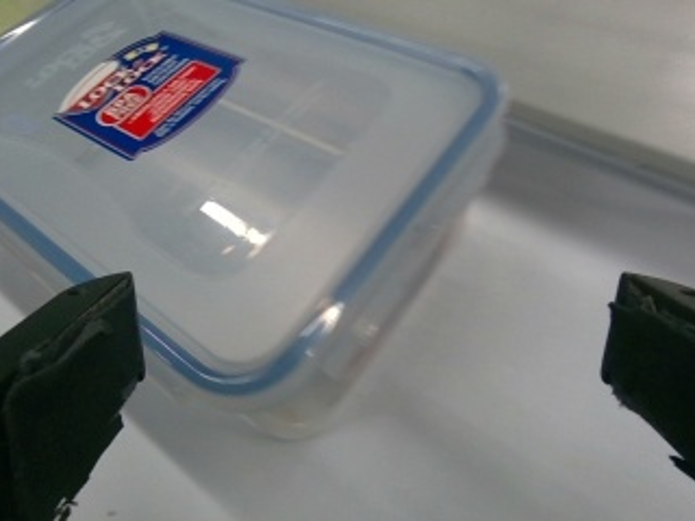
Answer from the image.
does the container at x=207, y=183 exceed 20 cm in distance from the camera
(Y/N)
N
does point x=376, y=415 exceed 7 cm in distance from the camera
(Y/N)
Y
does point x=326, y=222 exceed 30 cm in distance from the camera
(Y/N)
N
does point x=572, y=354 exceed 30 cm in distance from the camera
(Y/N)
N
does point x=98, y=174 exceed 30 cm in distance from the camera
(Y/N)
N
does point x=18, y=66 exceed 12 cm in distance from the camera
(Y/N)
Y
